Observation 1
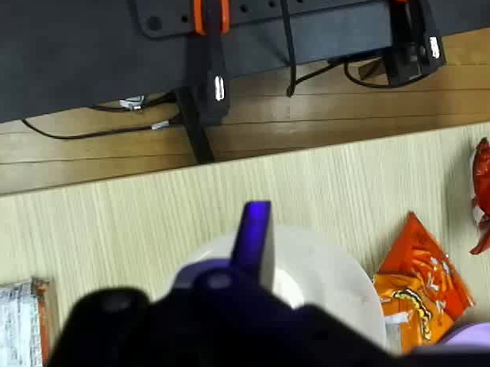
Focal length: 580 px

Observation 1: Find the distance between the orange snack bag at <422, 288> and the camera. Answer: 52 cm
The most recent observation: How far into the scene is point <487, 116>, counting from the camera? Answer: 135 cm
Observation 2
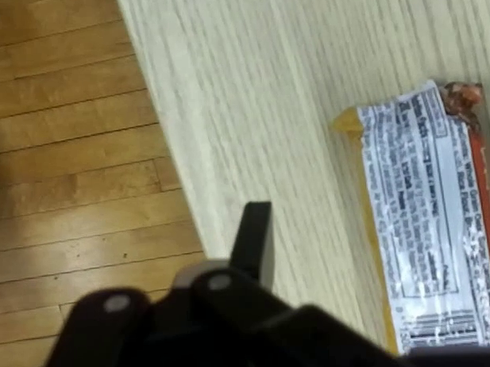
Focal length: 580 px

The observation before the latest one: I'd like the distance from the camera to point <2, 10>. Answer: 48 cm
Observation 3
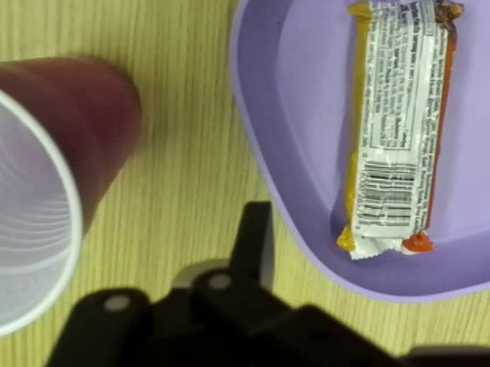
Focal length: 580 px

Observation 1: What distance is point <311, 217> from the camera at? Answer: 56 cm
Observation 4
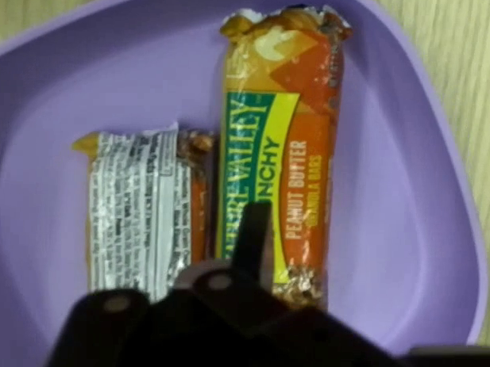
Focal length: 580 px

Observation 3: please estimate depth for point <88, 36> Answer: 28 cm
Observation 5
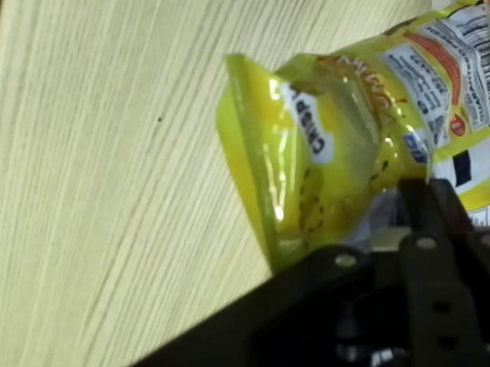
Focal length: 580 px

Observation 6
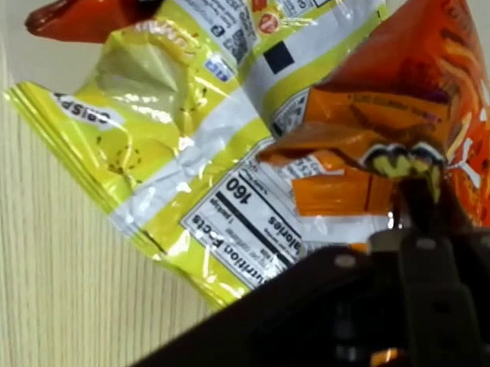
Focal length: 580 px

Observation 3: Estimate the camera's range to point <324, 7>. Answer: 26 cm
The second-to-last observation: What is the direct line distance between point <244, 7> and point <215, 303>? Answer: 23 cm
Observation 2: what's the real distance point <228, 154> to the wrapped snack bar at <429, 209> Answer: 8 cm
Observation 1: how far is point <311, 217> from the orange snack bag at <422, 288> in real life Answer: 12 cm
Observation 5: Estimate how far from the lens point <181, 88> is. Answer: 35 cm
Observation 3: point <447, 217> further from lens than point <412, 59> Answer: yes
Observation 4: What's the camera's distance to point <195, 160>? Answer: 20 cm
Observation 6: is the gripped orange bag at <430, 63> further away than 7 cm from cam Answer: yes
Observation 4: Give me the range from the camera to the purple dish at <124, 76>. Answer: 22 cm
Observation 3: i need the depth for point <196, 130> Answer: 29 cm
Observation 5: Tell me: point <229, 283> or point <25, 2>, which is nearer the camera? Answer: point <25, 2>
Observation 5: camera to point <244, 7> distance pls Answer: 33 cm
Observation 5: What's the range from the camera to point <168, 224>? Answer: 41 cm
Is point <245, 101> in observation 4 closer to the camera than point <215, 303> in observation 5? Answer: yes
